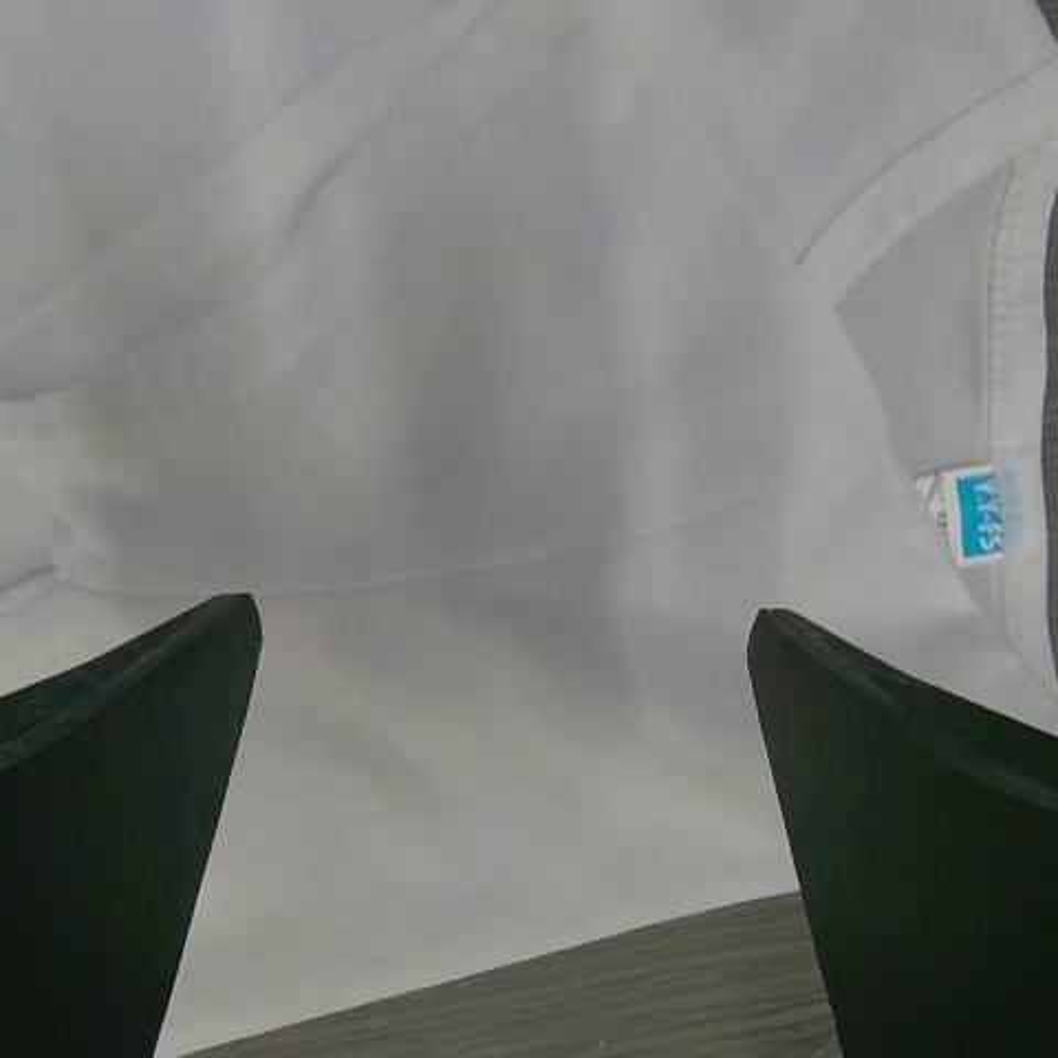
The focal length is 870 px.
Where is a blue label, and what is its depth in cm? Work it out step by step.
Location: (979, 497)
Edges: (977, 475), (984, 556)
Size in the image = √((984 - 977)² + (556 - 475)²) = 81 px
Actual size ≈ 2.1 cm
Distance from the camera = focal length · actual size / size in the image = 870 · 2.1 / 81 = 22.6 cm
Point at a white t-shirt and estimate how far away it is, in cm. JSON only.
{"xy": [527, 340], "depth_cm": 19.7}
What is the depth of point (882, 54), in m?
0.196
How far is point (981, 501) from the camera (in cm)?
21.5
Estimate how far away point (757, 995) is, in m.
0.230
